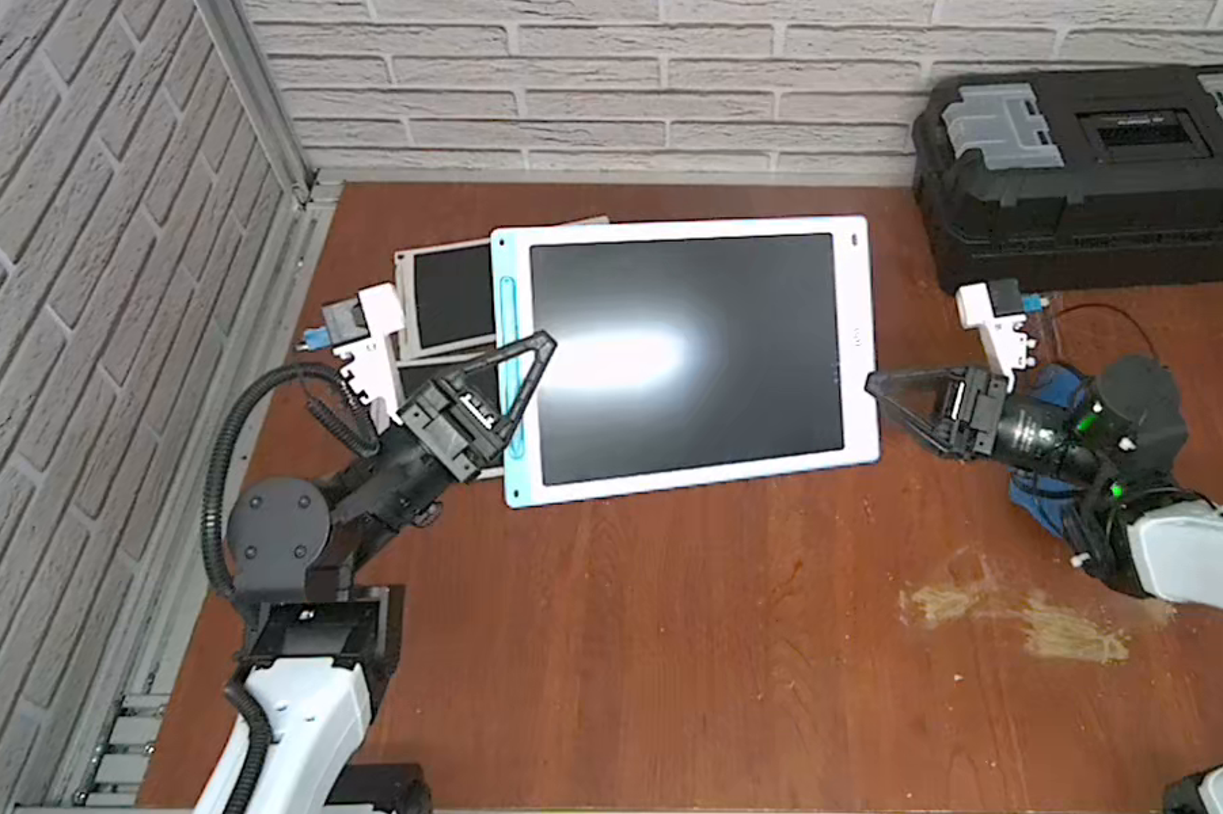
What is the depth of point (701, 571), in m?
0.92
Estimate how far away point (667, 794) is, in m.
0.80
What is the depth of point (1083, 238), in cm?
102.4
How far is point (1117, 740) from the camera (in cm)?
82.7
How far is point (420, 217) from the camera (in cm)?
120.1
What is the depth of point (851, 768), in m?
0.82
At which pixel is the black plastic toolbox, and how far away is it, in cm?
(1028, 181), 99.4 cm
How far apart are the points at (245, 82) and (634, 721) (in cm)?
80.7
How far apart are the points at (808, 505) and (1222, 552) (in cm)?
42.8
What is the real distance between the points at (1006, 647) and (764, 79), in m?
0.66
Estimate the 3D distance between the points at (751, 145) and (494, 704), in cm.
70.1
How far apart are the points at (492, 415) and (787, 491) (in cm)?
40.7
